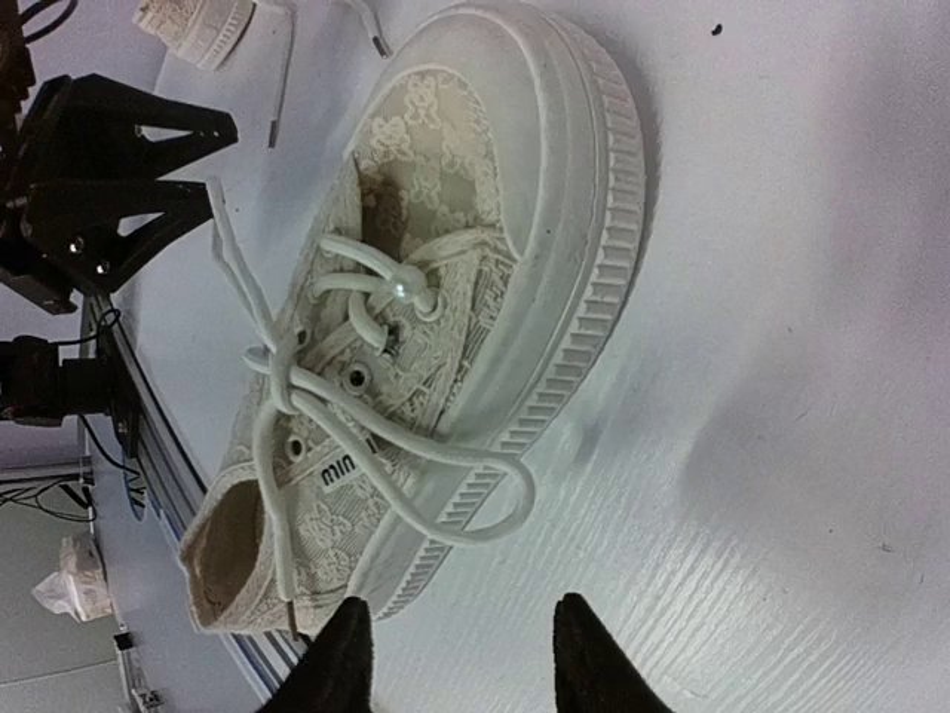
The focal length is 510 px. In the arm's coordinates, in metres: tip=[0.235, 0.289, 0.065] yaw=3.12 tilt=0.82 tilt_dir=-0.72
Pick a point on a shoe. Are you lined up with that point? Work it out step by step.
Shoe: pixel (460, 282)
Where the gripper would land, going straight down: (614, 527)
Error right in the image ≈ -0.022 m
Error up in the image ≈ 0.071 m
Image right, in the arm's axes = (cos(yaw), sin(yaw)) = (cos(3.12), sin(3.12)) = (-1.000, 0.022)
Image up, in the arm's axes = (-sin(yaw), cos(yaw)) = (-0.022, -1.000)
Move = error right * image right + error up * image up = -0.022 * (-1.000, 0.022) + 0.071 * (-0.022, -1.000) = (0.020, -0.071) m
New position = tip + move = (0.235, 0.289) + (0.020, -0.071) = (0.255, 0.218) m
Distance to move = sqrt(0.020^2 + (-0.071)^2) = 0.074 m
Lined up (within 0.02 m)? 0.074 >= 0.02, so no
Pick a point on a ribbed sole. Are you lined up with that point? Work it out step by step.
Ribbed sole: pixel (609, 92)
Where the gripper would land, going straight down: (614, 527)
Error right in the image ≈ 0.014 m
Error up in the image ≈ 0.121 m
Image right, in the arm's axes = (cos(yaw), sin(yaw)) = (cos(3.12), sin(3.12)) = (-1.000, 0.022)
Image up, in the arm's axes = (-sin(yaw), cos(yaw)) = (-0.022, -1.000)
Move = error right * image right + error up * image up = 0.014 * (-1.000, 0.022) + 0.121 * (-0.022, -1.000) = (-0.017, -0.121) m
New position = tip + move = (0.235, 0.289) + (-0.017, -0.121) = (0.218, 0.168) m
Distance to move = sqrt((-0.017)^2 + (-0.121)^2) = 0.122 m
Lined up (within 0.02 m)? 0.122 >= 0.02, so no
